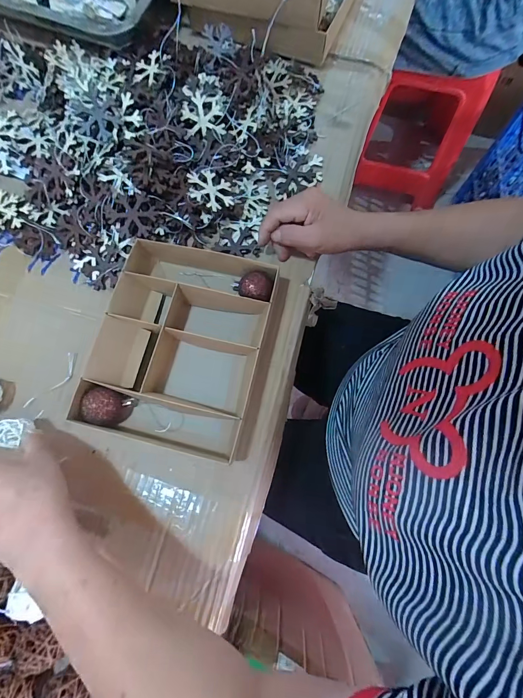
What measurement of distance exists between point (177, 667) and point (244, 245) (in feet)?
1.239

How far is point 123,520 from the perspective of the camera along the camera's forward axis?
0.331m

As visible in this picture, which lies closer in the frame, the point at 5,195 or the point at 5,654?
the point at 5,654

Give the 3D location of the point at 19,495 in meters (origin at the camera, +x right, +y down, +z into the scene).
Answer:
(-0.186, 0.112, 0.257)

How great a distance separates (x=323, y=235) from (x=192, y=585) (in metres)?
0.365

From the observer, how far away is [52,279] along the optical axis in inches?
15.75

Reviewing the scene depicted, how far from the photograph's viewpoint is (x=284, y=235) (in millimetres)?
362

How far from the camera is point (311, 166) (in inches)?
16.80

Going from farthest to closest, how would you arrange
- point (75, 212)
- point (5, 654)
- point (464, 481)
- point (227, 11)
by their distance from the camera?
point (227, 11)
point (75, 212)
point (5, 654)
point (464, 481)

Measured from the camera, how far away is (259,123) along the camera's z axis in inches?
15.54

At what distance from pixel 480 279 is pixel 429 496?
0.186m

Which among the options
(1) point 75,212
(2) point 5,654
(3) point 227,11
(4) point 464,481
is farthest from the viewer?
(3) point 227,11

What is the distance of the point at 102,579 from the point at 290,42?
2.068 ft

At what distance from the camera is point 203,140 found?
411 millimetres

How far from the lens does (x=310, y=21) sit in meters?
0.419

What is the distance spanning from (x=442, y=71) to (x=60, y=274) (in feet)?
3.197

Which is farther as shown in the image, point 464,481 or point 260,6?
point 260,6

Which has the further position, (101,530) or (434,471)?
(101,530)

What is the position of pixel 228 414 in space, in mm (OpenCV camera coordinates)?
(-35, 69, 351)

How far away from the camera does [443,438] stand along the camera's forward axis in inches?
9.22

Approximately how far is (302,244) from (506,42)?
817 mm

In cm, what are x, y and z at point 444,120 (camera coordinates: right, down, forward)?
(71.1, -89.0, 130.0)

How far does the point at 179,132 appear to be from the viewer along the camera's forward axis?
0.399 m
